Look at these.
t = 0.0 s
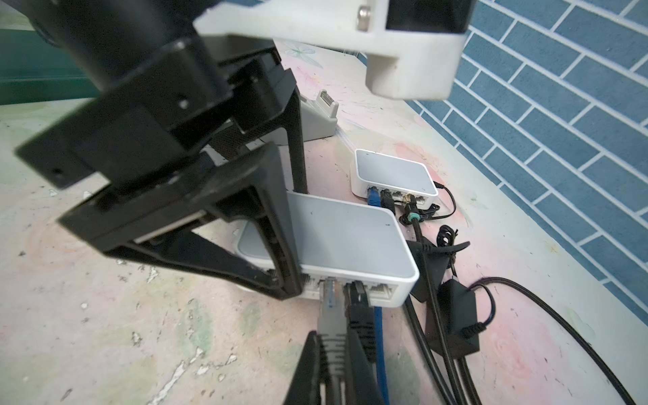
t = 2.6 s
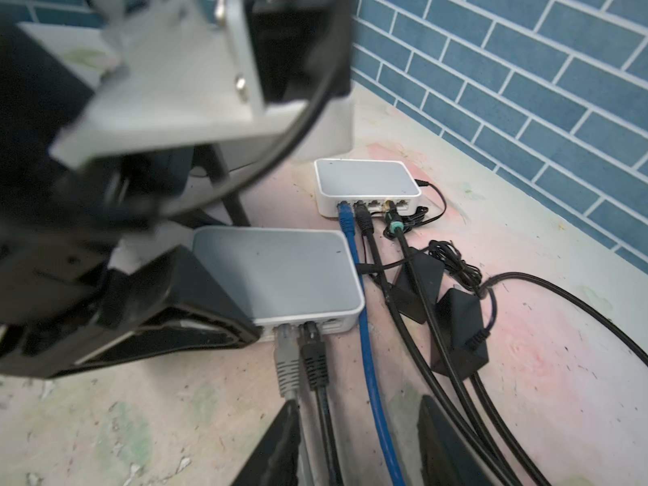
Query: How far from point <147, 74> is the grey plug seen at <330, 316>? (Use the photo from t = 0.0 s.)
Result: roughly 99mm
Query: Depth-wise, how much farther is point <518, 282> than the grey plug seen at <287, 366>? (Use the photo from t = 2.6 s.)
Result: Something like 121mm.
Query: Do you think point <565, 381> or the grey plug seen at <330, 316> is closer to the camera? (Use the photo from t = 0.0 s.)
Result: Closer: the grey plug seen at <330, 316>
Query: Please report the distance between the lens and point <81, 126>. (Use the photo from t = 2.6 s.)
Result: The camera is 86mm from point <81, 126>.
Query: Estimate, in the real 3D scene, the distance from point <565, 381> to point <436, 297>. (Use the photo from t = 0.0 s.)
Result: Straight line: 173mm.
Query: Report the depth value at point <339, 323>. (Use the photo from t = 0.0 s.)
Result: It's roughly 101mm from the lens.
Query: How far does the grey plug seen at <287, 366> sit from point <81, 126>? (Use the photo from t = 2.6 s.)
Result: Roughly 123mm.
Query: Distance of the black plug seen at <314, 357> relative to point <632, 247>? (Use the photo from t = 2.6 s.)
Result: Somewhere around 522mm.
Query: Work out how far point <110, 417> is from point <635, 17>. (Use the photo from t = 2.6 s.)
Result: roughly 614mm
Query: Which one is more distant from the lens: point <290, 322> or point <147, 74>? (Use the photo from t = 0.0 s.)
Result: I'd go with point <290, 322>.
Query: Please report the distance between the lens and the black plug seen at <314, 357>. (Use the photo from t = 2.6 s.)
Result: The camera is 153mm from the black plug seen at <314, 357>.
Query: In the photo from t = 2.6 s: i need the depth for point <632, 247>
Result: Close to 362mm.
